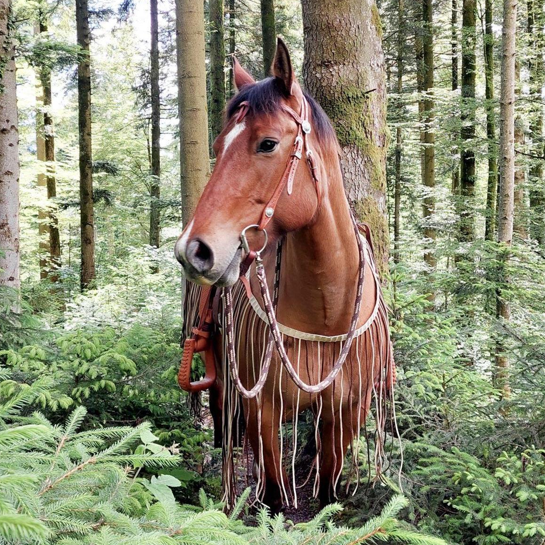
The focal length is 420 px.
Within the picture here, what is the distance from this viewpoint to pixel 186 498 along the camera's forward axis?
9.03 ft

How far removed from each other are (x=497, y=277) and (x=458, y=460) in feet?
10.8

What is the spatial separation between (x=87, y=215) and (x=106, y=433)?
375 inches

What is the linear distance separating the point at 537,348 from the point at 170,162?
18.9 meters

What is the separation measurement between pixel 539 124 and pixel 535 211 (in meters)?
2.55

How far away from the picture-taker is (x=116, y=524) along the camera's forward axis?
3.44 feet

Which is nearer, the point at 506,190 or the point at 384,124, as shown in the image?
the point at 384,124

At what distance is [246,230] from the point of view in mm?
1620

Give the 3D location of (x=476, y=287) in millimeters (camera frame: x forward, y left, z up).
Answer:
(5040, -2434, -176)

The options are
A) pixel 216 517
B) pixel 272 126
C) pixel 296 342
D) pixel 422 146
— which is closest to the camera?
pixel 216 517

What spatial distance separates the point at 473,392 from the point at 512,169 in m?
4.04

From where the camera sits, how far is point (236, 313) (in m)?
2.43

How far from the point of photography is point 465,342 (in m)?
3.85

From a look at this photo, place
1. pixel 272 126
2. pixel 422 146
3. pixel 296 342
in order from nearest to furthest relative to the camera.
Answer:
pixel 272 126, pixel 296 342, pixel 422 146

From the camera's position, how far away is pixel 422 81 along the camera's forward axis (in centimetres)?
1180

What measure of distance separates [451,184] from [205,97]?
15221 mm

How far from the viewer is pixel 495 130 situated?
995 cm

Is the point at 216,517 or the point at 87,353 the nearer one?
the point at 216,517

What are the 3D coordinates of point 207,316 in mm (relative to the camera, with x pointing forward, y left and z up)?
(2748, 423, -287)

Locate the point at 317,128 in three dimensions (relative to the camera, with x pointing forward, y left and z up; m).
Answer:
(1.88, -0.20, 0.64)

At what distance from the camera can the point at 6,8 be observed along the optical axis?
428 cm

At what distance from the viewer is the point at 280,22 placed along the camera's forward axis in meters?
12.6

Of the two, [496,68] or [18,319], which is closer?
[18,319]
